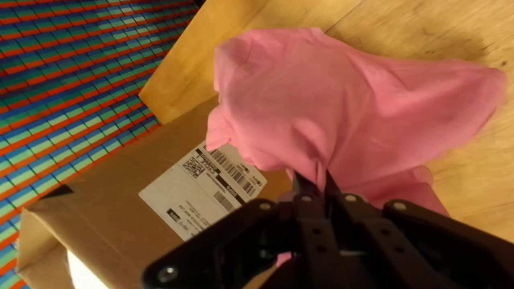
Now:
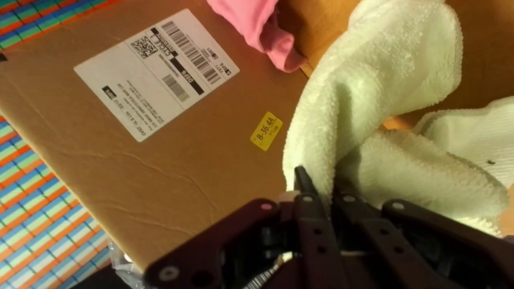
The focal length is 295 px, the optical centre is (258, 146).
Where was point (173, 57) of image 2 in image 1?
[218, 174]
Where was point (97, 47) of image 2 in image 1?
[155, 170]
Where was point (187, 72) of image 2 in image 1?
[231, 187]
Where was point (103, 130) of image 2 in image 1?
hidden
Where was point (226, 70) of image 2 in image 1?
[258, 182]
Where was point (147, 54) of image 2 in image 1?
[198, 174]
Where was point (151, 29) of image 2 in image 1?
[195, 150]
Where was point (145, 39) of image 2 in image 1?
[193, 160]
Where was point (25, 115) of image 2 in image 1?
[99, 252]
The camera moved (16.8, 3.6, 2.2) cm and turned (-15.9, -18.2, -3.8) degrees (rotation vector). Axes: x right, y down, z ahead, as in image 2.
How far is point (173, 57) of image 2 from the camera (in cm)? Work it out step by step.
In image 1: (218, 174)
Lens distortion: small
Corrected for the turn = (218, 174) rotated by (15.9, 18.2, 3.8) degrees = (314, 91)
Parallax in x = 314 - 173 = 141 px
Pixels from centre = 314 - 258 = 56 px
Depth = (focal length * move right - pixels from centre * move ahead) / parallax = (295 * 16.8 - 56 * 2.2) / 141 = (4956 - 123.2) / 141 = 4832.8 / 141 = 34.3 cm
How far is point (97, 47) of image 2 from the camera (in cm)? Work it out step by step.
In image 1: (155, 170)
Lens distortion: small
Corrected for the turn = (155, 170) rotated by (15.9, 18.2, 3.8) degrees = (254, 84)
Parallax in x = 254 - 97 = 157 px
Pixels from centre = 254 - 258 = -4 px
Depth = (focal length * move right - pixels from centre * move ahead) / parallax = (295 * 16.8 - (-4) * 2.2) / 157 = (4956 - (-8.8)) / 157 = 4964.8 / 157 = 31.6 cm
